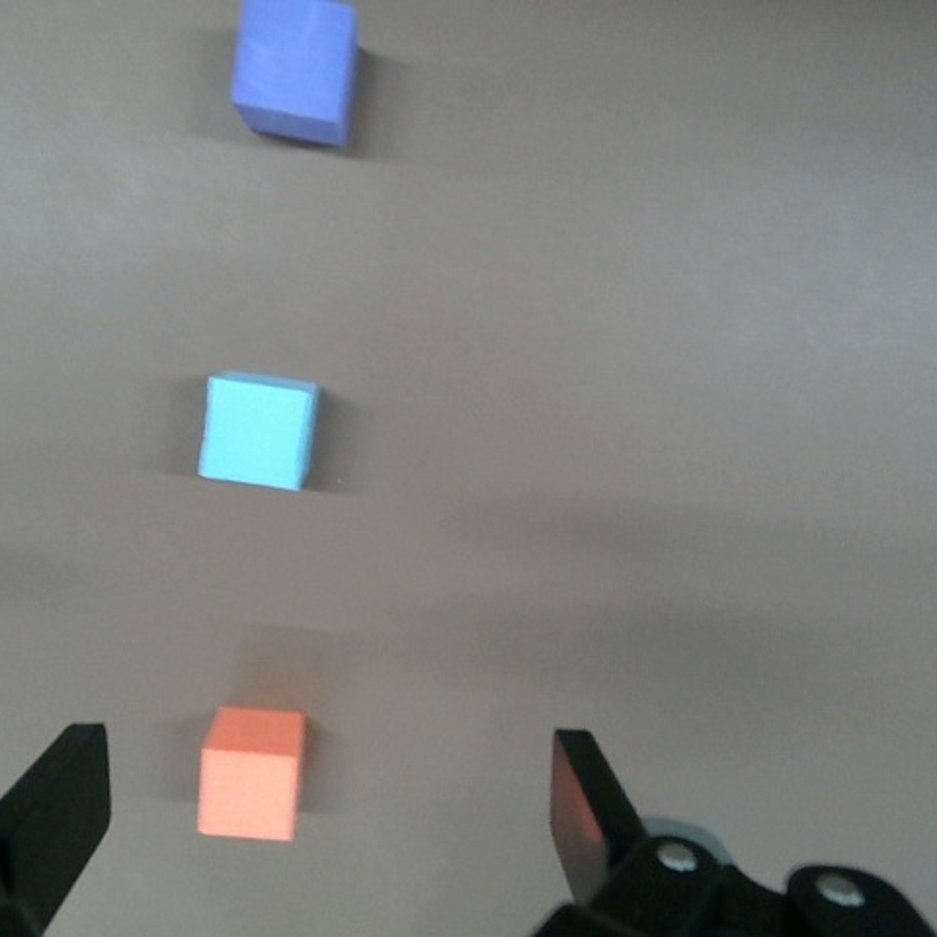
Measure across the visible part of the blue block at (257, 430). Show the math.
True size ≈ 6.6 cm
Opposite edges: (252, 484), (264, 376)
Apparent size = sqrt((264 - 252)^2 + (484 - 376)^2) = 109 px
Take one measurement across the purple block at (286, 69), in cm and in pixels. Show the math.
True size ≈ 6.5 cm
Opposite edges: (235, 64), (353, 76)
Apparent size = sqrt((353 - 235)^2 + (76 - 64)^2) = 119 px
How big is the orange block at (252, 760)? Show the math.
True size ≈ 8.5 cm
Opposite edges: (246, 839), (256, 708)
Apparent size = sqrt((256 - 246)^2 + (839 - 708)^2) = 131 px
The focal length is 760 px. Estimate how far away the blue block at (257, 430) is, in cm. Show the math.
Distance = focal length * true size / apparent size = 760 * 6.6 / 109 = 46.0 cm
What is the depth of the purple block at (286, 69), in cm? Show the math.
Distance = focal length * true size / apparent size = 760 * 6.5 / 119 = 41.5 cm
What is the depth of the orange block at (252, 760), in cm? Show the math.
Distance = focal length * true size / apparent size = 760 * 8.5 / 131 = 49.3 cm
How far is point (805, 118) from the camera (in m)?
0.479
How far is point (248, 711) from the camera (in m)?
0.548
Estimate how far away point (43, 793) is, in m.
0.122
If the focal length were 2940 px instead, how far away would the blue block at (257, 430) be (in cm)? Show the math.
Distance = focal length * true size / apparent size = 2940 * 6.6 / 109 = 178.0 cm
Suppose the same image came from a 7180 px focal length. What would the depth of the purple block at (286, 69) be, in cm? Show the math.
Distance = focal length * true size / apparent size = 7180 * 6.5 / 119 = 392.2 cm
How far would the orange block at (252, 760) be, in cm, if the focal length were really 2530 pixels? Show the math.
Distance = focal length * true size / apparent size = 2530 * 8.5 / 131 = 164.2 cm
